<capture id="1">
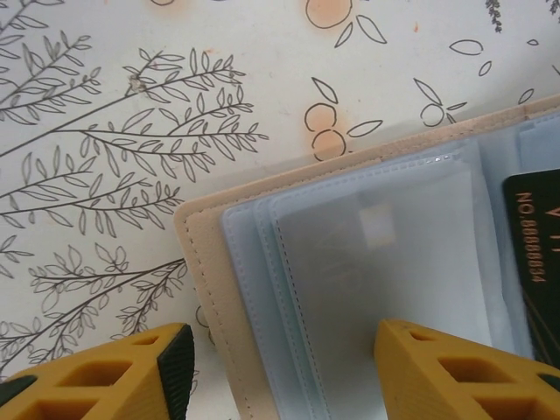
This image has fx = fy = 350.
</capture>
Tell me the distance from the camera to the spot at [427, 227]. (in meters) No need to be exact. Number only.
0.10

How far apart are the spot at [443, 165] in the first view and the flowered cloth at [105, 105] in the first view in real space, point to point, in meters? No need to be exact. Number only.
0.09

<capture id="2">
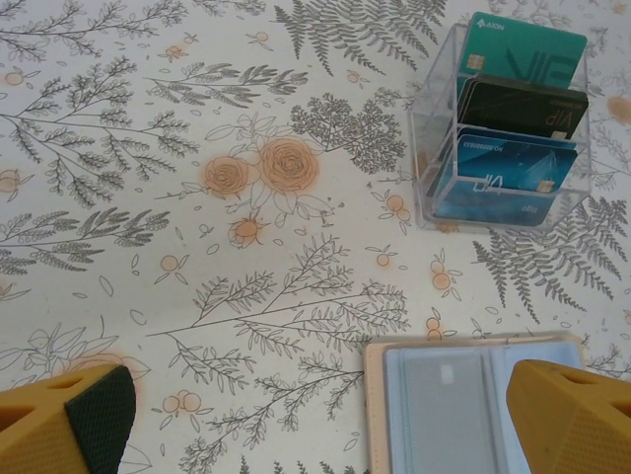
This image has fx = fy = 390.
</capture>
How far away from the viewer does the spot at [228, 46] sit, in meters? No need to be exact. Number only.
0.28

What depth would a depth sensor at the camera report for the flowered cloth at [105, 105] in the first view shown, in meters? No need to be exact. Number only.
0.09

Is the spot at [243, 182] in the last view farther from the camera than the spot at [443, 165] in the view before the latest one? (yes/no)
Yes

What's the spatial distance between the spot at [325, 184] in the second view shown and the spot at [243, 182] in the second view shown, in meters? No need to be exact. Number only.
0.06

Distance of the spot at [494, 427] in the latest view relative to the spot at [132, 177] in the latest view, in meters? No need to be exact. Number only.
0.27

